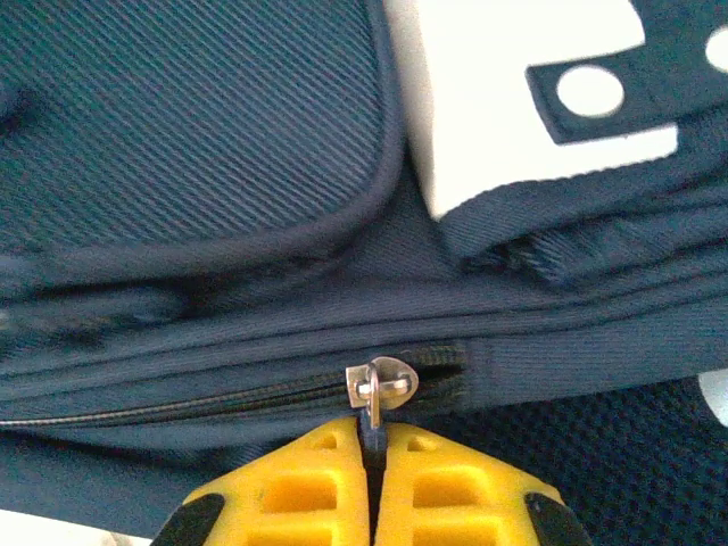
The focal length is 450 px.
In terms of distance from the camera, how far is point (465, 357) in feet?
0.322

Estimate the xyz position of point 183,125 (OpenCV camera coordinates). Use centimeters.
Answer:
(-3.5, -3.0, 8.7)

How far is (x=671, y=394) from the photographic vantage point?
0.376ft

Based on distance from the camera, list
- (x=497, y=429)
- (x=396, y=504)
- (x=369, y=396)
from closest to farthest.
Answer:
1. (x=396, y=504)
2. (x=369, y=396)
3. (x=497, y=429)

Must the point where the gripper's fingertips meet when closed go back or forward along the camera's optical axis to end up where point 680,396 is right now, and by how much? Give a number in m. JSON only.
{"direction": "forward", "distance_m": 0.021}

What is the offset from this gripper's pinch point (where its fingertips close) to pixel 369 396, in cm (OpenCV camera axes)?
(0.0, -1.3, -1.0)

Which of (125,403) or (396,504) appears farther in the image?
(125,403)

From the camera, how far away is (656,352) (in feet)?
0.333

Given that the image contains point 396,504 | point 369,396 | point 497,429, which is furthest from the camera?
point 497,429

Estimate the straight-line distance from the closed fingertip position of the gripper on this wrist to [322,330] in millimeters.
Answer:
26

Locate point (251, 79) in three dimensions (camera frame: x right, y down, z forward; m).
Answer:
(-0.023, -0.040, 0.090)

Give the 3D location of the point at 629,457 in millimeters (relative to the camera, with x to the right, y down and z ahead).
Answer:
(64, 43, 106)

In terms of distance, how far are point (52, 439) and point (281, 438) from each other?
5.6 centimetres

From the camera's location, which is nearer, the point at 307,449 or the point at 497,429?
the point at 307,449

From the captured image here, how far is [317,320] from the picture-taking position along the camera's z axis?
3.74 inches

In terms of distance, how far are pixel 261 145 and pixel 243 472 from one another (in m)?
0.059

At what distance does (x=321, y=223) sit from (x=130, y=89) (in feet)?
0.154

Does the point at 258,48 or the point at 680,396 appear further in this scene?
the point at 680,396

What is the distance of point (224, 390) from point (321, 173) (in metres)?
0.053

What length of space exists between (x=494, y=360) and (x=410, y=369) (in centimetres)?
2.2

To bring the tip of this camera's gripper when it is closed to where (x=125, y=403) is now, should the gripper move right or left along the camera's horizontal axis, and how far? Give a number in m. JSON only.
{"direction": "left", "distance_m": 0.055}

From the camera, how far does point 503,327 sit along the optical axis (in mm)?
98

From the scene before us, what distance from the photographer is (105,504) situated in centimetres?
10.8

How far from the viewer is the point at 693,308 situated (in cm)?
10.2

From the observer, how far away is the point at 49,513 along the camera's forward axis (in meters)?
0.109

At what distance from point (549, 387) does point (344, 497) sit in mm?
58

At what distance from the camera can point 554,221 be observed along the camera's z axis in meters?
0.089
